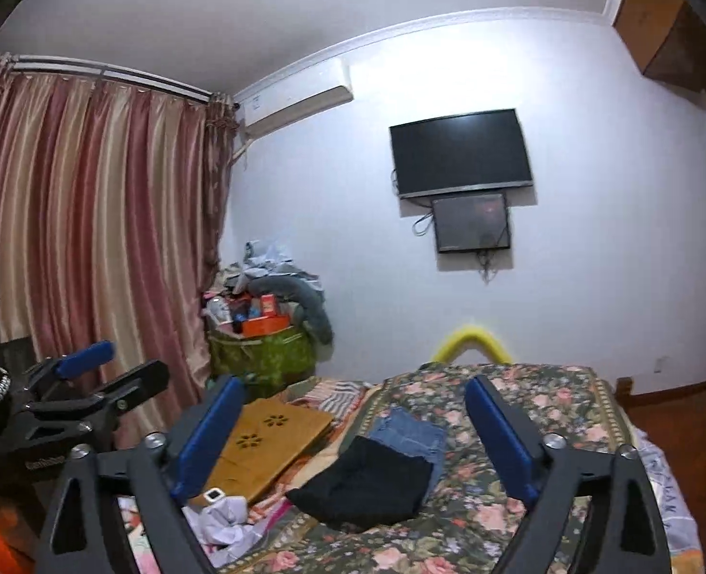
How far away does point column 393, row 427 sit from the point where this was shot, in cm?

68 cm

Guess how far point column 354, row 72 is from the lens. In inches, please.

63 in

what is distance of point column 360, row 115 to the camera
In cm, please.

164 cm

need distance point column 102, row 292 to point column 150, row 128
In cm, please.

111 cm

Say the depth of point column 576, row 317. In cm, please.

126 cm

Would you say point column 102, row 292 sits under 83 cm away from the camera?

no

